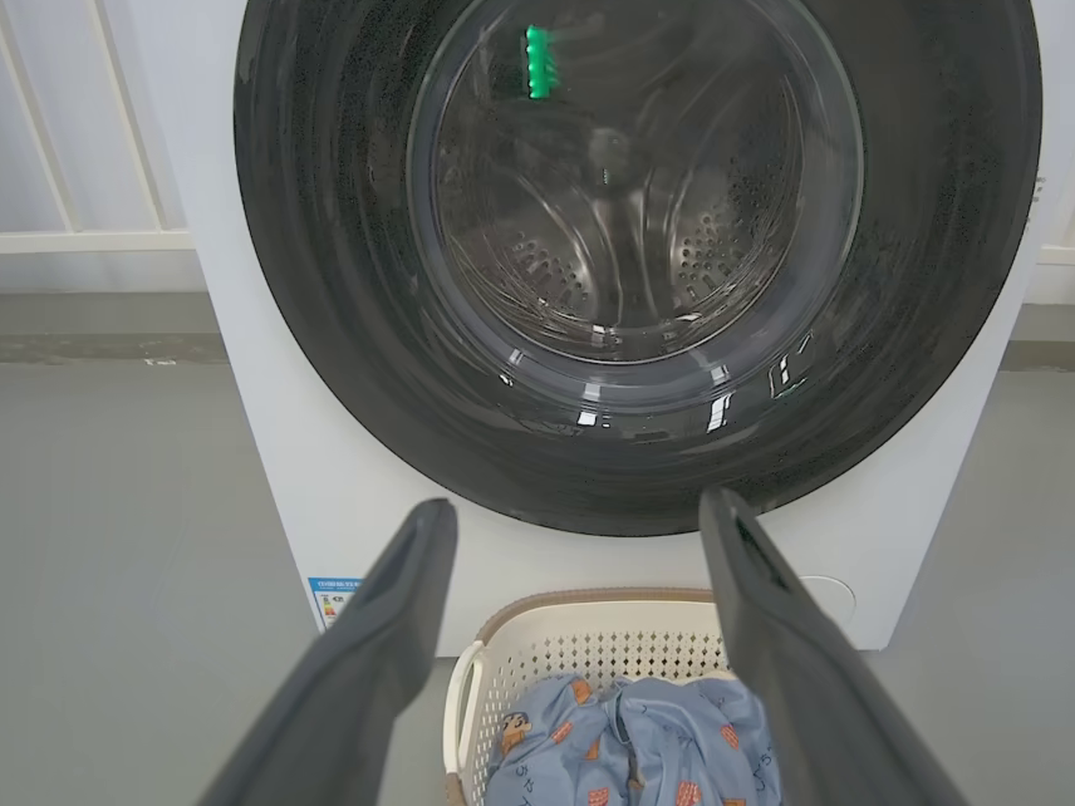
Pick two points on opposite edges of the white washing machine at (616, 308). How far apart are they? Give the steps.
Actual span ≈ 56.8 cm
Endpoints: (215, 308), (1017, 308)
Apparent span = 1017 - 215 = 802 px
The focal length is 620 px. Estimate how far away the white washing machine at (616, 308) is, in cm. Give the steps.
Distance from the camera = focal length * actual span / apparent span = 620 * 56.8 / 802 = 43.9 cm
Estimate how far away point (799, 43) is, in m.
0.365
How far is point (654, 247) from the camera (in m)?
0.462
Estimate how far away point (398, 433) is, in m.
0.447
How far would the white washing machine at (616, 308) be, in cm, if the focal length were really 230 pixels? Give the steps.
Distance from the camera = focal length * actual span / apparent span = 230 * 56.8 / 802 = 16.3 cm
